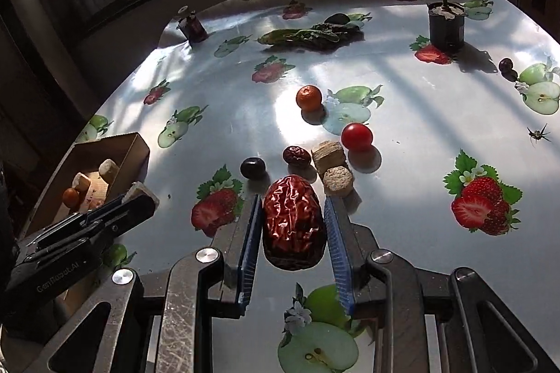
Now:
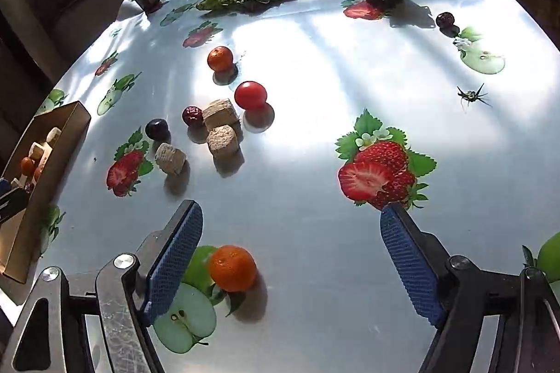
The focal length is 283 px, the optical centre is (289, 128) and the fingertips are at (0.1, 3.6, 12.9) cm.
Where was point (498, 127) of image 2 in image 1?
out of view
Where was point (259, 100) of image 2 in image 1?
[365, 142]
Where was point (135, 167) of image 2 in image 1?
[229, 207]
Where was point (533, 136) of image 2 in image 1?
out of view
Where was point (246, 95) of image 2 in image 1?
[353, 138]
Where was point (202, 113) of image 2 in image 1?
[309, 154]
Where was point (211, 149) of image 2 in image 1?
[330, 190]
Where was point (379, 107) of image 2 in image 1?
[471, 147]
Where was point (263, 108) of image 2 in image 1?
[369, 150]
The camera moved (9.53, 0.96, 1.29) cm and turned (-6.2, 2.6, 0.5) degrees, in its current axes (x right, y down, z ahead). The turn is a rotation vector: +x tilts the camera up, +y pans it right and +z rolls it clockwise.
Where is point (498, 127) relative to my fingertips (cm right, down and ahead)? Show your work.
Match in image 1: out of view, so can't triangulate
Estimated depth: about 19.1 cm
Right of the camera: about 17.5 cm
Down from the camera: about -0.1 cm
Offset = (right, down, depth) - fingertips = (17.5, -0.1, 19.1) - (0.1, 3.6, 12.9) = (17.4, -3.7, 6.2) cm
Between the fingers? no
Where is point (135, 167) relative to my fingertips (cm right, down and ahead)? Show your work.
Match in image 1: (229, 207)
Lens distortion: too large to triangulate
Estimated depth: about 28.1 cm
Right of the camera: about -17.4 cm
Down from the camera: about 4.4 cm
Offset = (right, down, depth) - fingertips = (-17.4, 4.4, 28.1) - (0.1, 3.6, 12.9) = (-17.5, 0.8, 15.2) cm
Between the fingers? no
